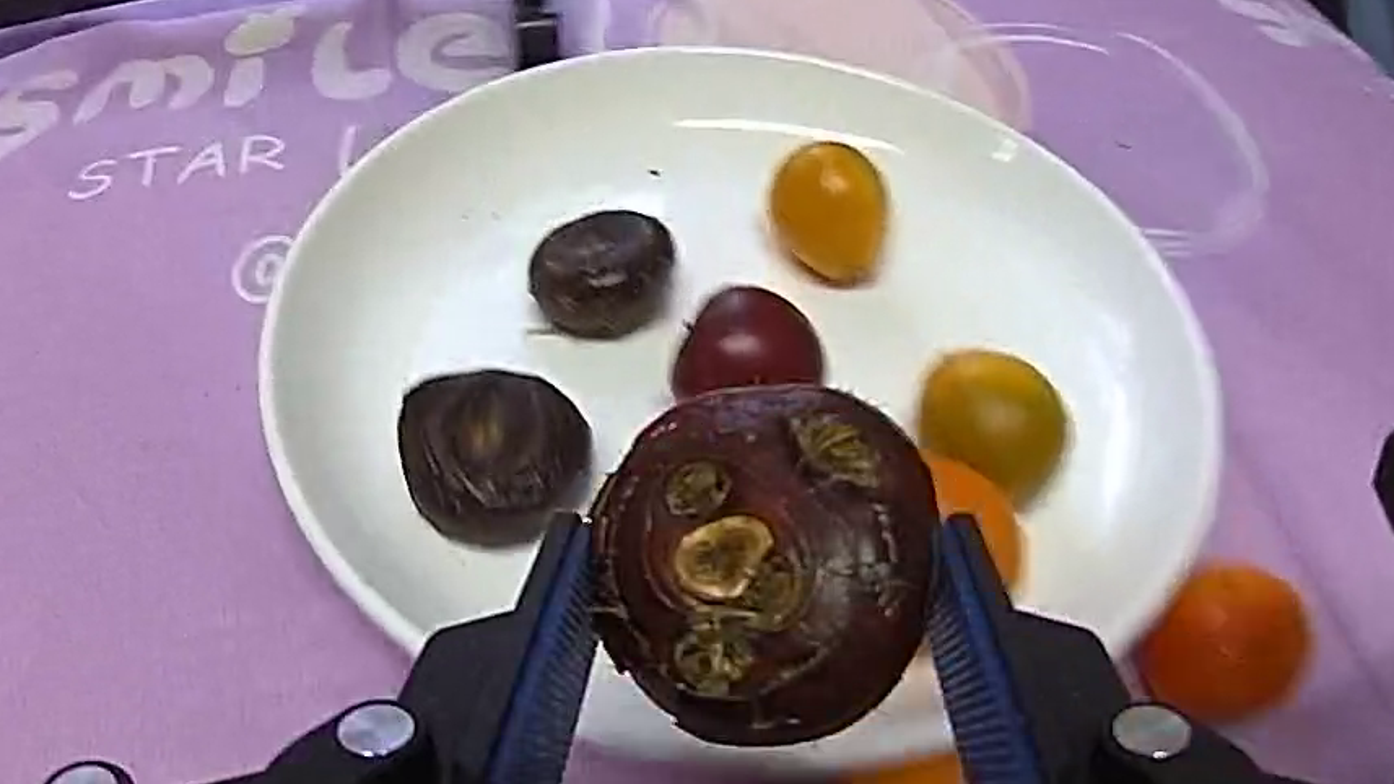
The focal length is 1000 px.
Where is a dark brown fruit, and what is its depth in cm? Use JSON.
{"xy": [770, 521], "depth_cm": 10.6}
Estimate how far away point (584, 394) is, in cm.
26.5
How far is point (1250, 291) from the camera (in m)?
0.32
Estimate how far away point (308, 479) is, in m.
0.20
